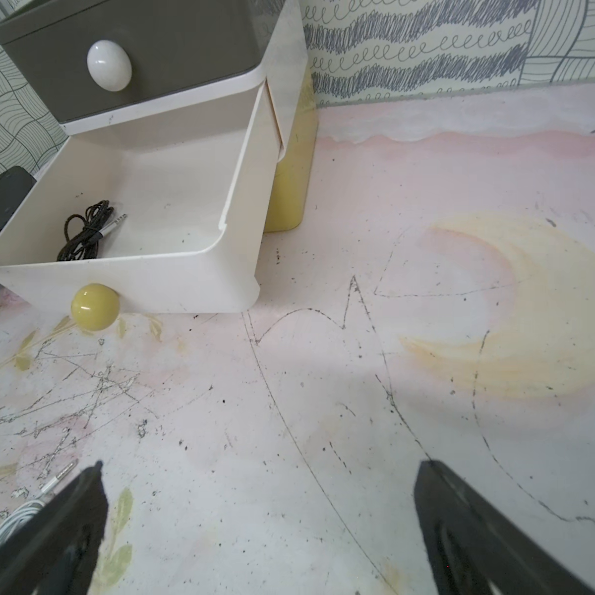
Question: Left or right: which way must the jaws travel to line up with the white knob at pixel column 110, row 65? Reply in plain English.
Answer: To line up with the white knob at pixel column 110, row 65, the gripper must shift left.

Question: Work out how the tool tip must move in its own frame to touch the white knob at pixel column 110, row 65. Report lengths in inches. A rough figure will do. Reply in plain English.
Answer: Measured from the fingertips in the gripper's frame, the white knob at pixel column 110, row 65 lies 4 inches to the left, 5 inches up and 8 inches forward.

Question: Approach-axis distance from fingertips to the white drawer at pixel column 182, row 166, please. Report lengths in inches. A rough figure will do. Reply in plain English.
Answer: The fingertips would draw level with the white drawer at pixel column 182, row 166 after a forward move of 11 inches.

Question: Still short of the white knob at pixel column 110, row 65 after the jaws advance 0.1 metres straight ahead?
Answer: Yes.

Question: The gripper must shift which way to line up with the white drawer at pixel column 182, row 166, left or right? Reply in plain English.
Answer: Horizontally, the white drawer at pixel column 182, row 166 is offset from the gripper to the left.

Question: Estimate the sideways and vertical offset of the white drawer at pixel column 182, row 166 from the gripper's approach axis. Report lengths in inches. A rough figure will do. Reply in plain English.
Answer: The sideways and vertical offset from the gripper's axis to the white drawer at pixel column 182, row 166 is 3 inches to the left and 2 inches up.

